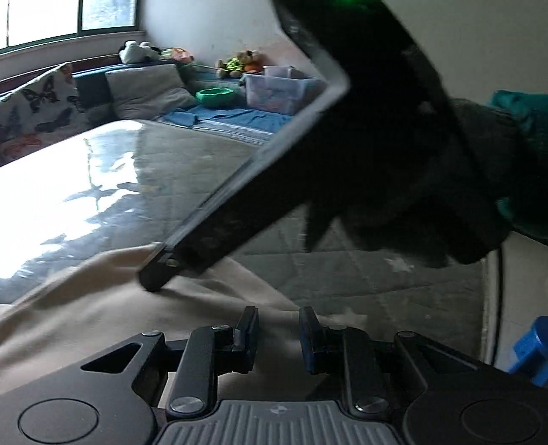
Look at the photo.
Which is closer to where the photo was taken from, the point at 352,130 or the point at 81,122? the point at 352,130
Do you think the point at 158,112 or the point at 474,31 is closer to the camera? the point at 474,31
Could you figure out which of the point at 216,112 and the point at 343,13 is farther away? the point at 216,112
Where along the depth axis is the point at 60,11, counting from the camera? 1.76 metres
